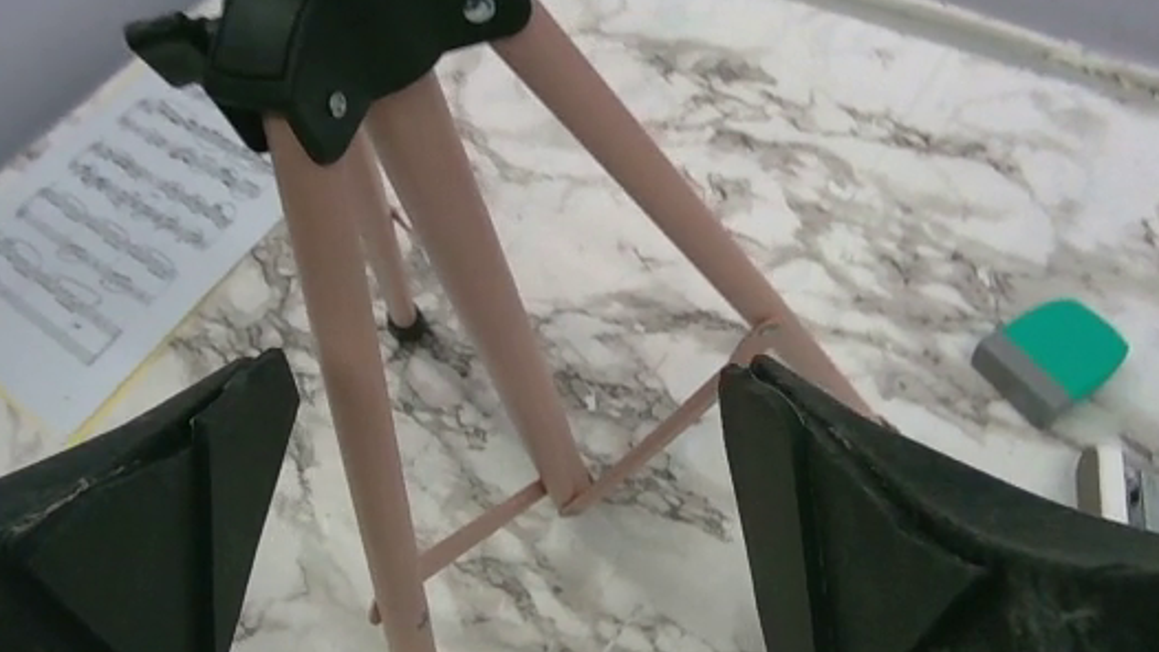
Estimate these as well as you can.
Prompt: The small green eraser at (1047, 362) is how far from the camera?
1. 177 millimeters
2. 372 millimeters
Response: 2. 372 millimeters

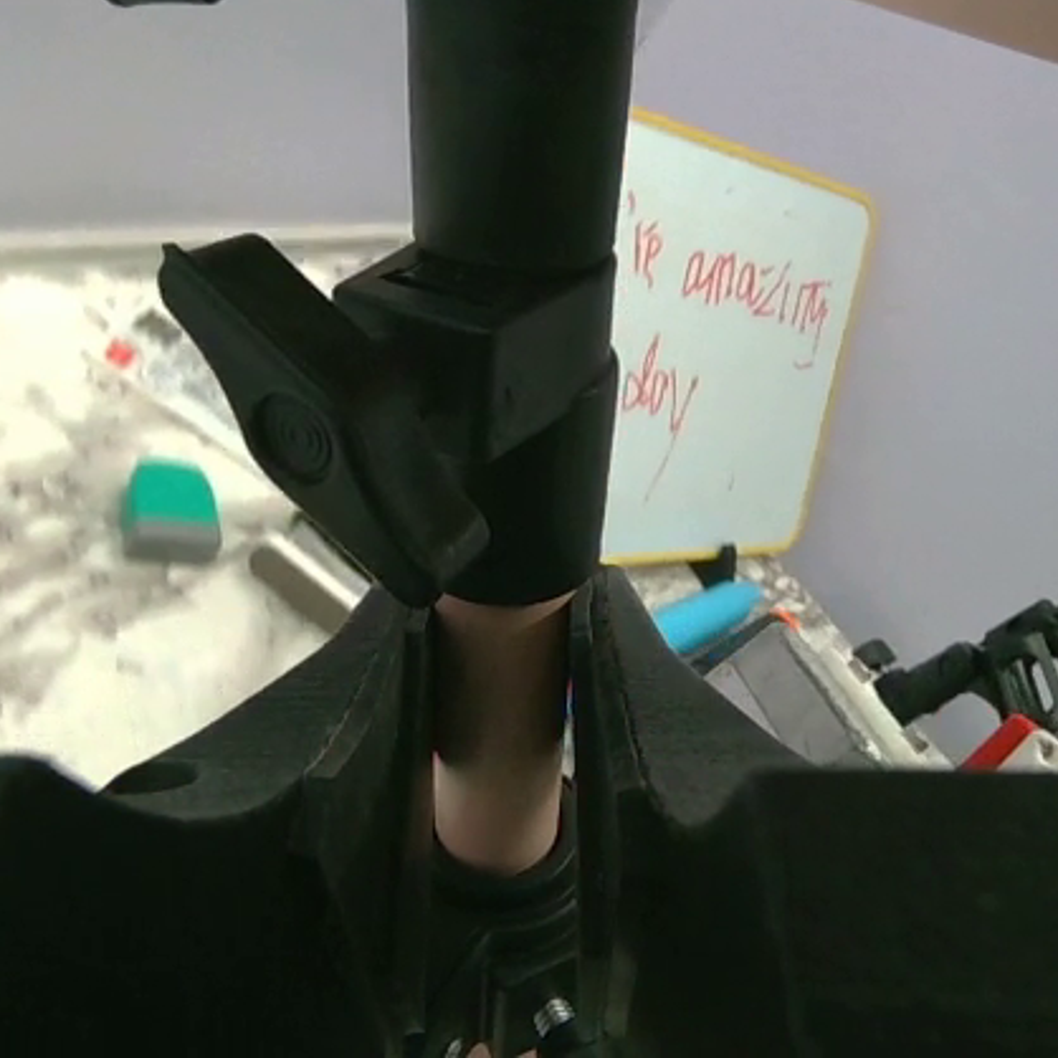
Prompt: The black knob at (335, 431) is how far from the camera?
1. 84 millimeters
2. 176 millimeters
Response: 1. 84 millimeters

